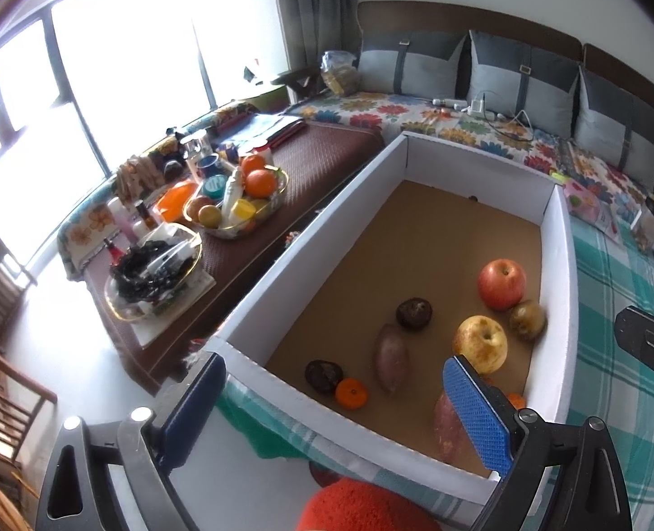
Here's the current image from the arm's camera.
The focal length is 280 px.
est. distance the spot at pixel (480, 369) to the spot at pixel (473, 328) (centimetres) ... 4
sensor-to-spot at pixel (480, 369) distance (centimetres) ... 24
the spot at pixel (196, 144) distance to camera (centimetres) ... 65
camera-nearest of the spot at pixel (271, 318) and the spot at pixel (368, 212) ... spot at pixel (271, 318)
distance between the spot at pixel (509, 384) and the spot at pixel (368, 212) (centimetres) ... 31
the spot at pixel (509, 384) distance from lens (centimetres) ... 25
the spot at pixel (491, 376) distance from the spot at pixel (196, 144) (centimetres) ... 81
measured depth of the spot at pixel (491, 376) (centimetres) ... 26
